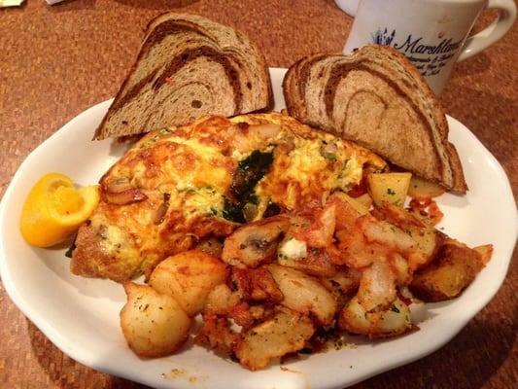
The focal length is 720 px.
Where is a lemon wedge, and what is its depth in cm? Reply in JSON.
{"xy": [55, 209], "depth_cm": 39.2}
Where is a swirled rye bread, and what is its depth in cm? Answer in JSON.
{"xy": [376, 110], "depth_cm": 46.1}
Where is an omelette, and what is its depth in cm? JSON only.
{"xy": [208, 189], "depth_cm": 40.0}
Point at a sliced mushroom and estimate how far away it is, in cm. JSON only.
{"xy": [255, 242], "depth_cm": 38.4}
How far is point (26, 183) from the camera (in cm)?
41.0
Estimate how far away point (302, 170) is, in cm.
42.4
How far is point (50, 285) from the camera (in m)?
0.387
